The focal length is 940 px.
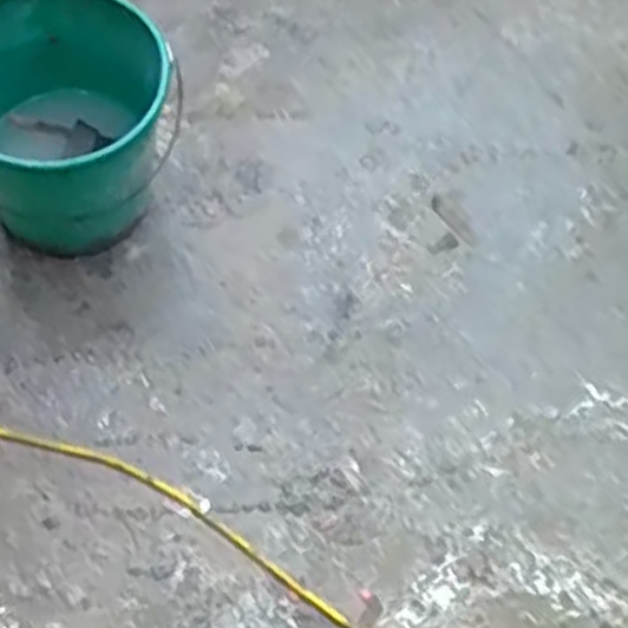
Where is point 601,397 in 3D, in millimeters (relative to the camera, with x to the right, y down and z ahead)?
(384, 114, 1343)

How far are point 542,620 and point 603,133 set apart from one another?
777mm

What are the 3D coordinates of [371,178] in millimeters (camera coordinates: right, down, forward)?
(83, -207, 1474)

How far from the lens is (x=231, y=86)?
4.990ft

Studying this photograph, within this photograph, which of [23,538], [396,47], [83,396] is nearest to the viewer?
[23,538]

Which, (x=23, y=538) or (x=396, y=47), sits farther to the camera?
(x=396, y=47)

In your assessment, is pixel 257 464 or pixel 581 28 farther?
pixel 581 28

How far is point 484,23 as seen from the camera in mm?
1653

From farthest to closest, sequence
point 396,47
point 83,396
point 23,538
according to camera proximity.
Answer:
point 396,47
point 83,396
point 23,538

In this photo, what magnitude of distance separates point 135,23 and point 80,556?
728mm

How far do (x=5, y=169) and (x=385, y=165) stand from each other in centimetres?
60.5

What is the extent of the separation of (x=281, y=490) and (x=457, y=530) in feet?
0.742

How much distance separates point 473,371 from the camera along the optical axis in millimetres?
1348

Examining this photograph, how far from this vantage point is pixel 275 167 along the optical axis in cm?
146.2

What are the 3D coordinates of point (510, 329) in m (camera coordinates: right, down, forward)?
(0.272, 0.024, 1.382)

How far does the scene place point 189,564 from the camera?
1151 millimetres

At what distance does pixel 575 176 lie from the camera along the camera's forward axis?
1.517 metres

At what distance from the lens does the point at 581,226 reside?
1474mm

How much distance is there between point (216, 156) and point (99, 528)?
60.5 cm

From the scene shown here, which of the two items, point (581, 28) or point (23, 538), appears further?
point (581, 28)

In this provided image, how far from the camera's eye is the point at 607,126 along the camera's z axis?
1576mm

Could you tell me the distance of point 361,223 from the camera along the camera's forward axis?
1.432 meters

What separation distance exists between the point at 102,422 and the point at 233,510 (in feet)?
0.721
